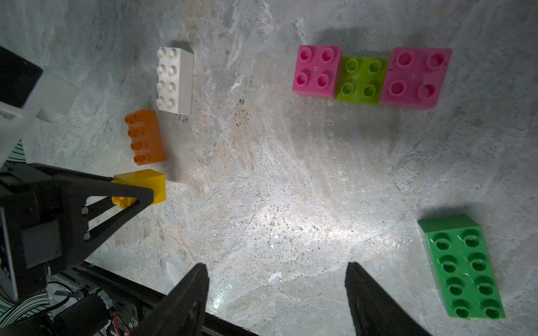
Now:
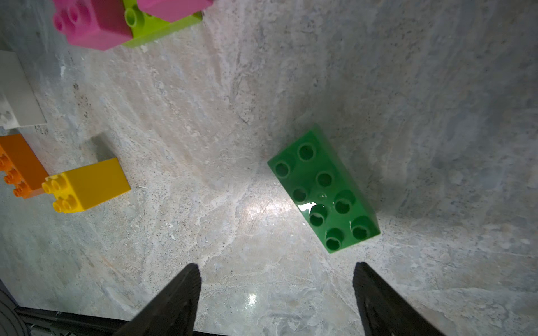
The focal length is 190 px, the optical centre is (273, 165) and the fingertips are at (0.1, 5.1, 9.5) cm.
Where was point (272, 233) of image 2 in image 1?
[380, 277]
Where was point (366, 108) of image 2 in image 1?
[514, 219]
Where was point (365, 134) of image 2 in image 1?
[505, 236]
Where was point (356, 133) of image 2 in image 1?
[498, 233]
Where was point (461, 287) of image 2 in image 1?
out of view
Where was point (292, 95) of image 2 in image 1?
[452, 187]
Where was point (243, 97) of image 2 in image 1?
[406, 171]
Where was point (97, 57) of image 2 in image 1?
[278, 90]
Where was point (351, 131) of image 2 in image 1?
[494, 230]
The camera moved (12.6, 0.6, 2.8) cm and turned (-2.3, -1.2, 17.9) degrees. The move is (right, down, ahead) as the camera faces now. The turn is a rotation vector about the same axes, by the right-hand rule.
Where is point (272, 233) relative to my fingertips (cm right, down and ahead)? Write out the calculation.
In image 1: (380, 277)
Lens distortion: small
Corrected for the turn = (380, 277) rotated by (2.3, 1.2, -17.9) degrees = (411, 230)
Parallax in x = 411 − 272 = 139 px
Pixels from centre = 411 − 273 = 138 px
Depth = (focal length × move right − pixels from centre × move ahead) ÷ parallax = (190 × 12.6 − 138 × 2.8) ÷ 139 = (2394 − 386.4) ÷ 139 = 2007.6 ÷ 139 = 14.4 cm
Right of the camera ≈ -0.1 cm
Down from the camera ≈ 4.8 cm
From the fingertips = (right, down, depth) − fingertips = (-0.1, 4.8, 14.4) − (0.1, 5.1, 9.5) = (-0.2, -0.3, 4.9) cm
Is that point where the fingertips would close? no
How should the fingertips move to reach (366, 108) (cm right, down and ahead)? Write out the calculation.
In image 1: (514, 219)
Lens distortion: small
Corrected for the turn = (514, 219) rotated by (2.3, 1.2, -17.9) degrees = (528, 133)
Parallax in x = 528 − 366 = 162 px
Pixels from centre = 528 − 273 = 255 px
Depth = (focal length × move right − pixels from centre × move ahead) ÷ parallax = (190 × 12.6 − 255 × 2.8) ÷ 162 = (2394 − 714) ÷ 162 = 1680 ÷ 162 = 10.4 cm
Right of the camera ≈ 5.1 cm
Down from the camera ≈ -2.9 cm
From the fingertips = (right, down, depth) − fingertips = (5.1, -2.9, 10.4) − (0.1, 5.1, 9.5) = (5.0, -8.0, 0.9) cm
Is that point where the fingertips would close? no
